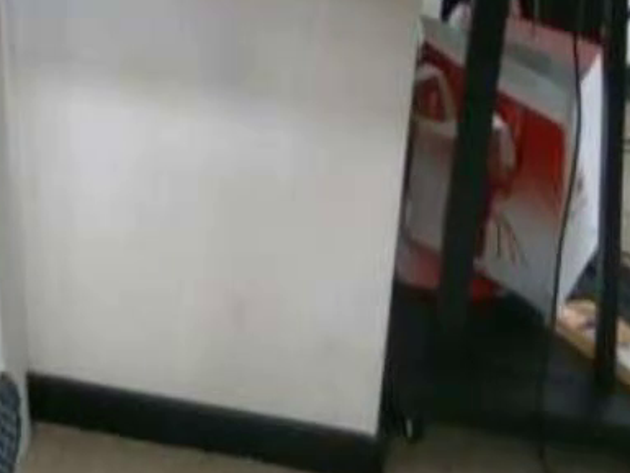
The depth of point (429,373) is 1.022 m.
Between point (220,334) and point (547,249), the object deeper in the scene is point (547,249).
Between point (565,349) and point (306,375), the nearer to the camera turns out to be point (306,375).
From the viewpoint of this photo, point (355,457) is 0.948 m away.
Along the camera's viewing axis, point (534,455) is 1.039 m out.
